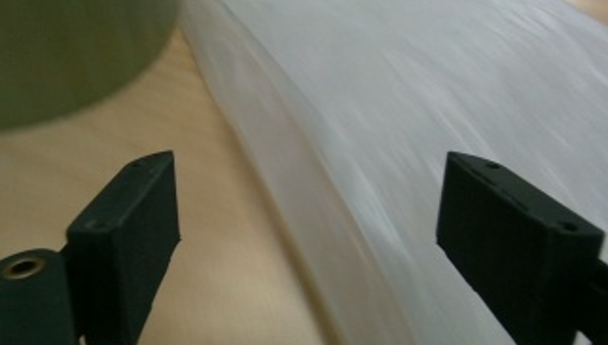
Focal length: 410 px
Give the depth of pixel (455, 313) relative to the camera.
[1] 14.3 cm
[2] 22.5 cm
1
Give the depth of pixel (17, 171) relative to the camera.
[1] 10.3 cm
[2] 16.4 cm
2
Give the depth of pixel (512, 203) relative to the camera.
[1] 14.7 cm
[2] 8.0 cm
2
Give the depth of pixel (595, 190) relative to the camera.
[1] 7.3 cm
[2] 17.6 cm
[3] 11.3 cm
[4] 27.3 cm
2
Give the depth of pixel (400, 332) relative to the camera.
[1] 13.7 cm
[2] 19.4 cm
1
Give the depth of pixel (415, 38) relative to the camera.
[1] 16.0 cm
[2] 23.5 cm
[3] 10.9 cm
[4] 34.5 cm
2
